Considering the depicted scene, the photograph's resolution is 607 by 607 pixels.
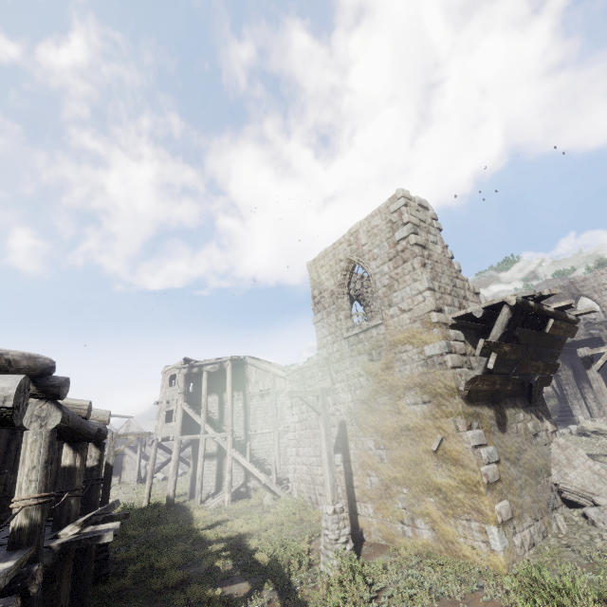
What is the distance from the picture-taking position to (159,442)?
78.8 feet

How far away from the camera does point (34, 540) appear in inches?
176

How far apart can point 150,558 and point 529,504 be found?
13.1 metres

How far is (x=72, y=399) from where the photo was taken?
734cm

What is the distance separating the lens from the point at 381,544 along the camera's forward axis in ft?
31.7

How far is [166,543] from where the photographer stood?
13617 millimetres

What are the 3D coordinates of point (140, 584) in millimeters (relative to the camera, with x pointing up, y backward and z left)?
(-9273, -10008, 5364)

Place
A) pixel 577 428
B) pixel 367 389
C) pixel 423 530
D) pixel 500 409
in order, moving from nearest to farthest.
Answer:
pixel 423 530
pixel 500 409
pixel 367 389
pixel 577 428

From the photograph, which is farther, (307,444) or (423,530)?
(307,444)

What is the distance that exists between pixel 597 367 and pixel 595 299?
1810 centimetres

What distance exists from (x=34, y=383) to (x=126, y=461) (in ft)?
113

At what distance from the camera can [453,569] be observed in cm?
738

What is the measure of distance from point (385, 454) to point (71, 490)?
28.0 feet

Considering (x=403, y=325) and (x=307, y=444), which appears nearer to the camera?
(x=403, y=325)

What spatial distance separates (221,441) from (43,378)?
18.3 m

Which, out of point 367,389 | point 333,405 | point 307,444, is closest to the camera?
point 367,389

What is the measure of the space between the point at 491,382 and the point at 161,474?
32.7 metres

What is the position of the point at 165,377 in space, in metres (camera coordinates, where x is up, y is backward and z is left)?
(-6.25, -25.81, 11.74)

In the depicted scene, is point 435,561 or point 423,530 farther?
point 423,530

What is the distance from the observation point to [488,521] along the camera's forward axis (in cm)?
735

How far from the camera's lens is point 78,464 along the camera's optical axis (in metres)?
6.79

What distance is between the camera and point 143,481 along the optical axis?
3092 centimetres

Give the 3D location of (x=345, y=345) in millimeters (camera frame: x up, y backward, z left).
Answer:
(-1722, -12383, -1722)
